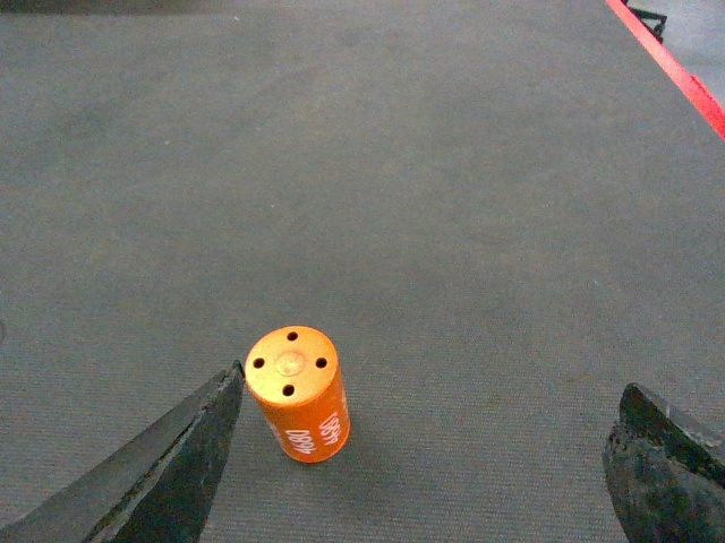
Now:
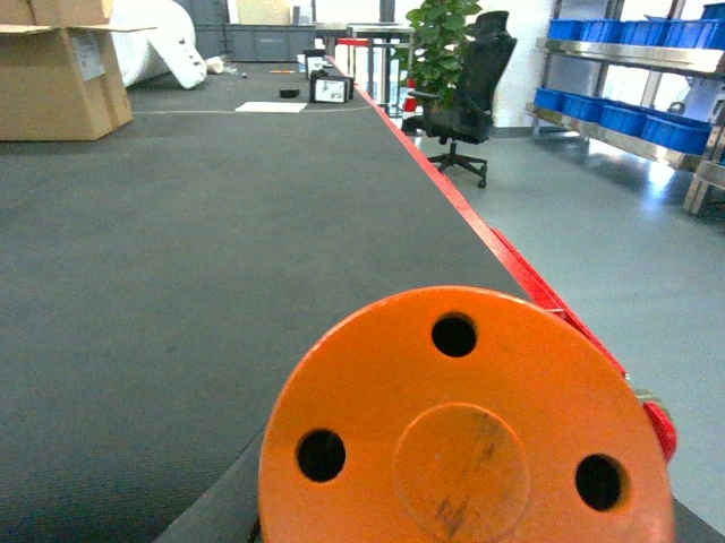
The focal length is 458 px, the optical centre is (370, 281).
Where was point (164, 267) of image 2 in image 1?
[295, 234]
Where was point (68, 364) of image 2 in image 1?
hidden
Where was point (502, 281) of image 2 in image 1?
out of view
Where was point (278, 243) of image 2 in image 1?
[454, 201]
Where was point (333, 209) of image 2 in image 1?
[529, 137]
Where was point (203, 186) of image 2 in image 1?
[337, 78]
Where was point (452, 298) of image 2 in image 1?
moved
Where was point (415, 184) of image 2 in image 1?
[650, 93]
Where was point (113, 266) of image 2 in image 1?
[226, 224]
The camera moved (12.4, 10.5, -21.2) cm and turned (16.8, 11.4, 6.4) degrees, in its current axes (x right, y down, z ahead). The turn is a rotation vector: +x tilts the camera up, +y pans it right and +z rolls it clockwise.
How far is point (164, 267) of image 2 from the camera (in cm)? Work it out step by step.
Same point in image 1: (295, 234)
Lens distortion: small
With the camera's turn undone = (295, 234) rotated by (-16.8, -11.4, -6.4) degrees = (197, 386)
Parallax in y = 386 - 267 = 119 px
Pixels from centre = 386 - 281 = 105 px
Depth = (focal length × move down - pixels from centre × move ahead) / parallax = (458 × 10.5 - 105 × (-21.2)) / 119 = (4809 - (-2226)) / 119 = 7035 / 119 = 59.1 cm
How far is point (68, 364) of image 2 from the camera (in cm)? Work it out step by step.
Same point in image 1: hidden, so can't triangulate
Estimated depth ≈ 42.8 cm
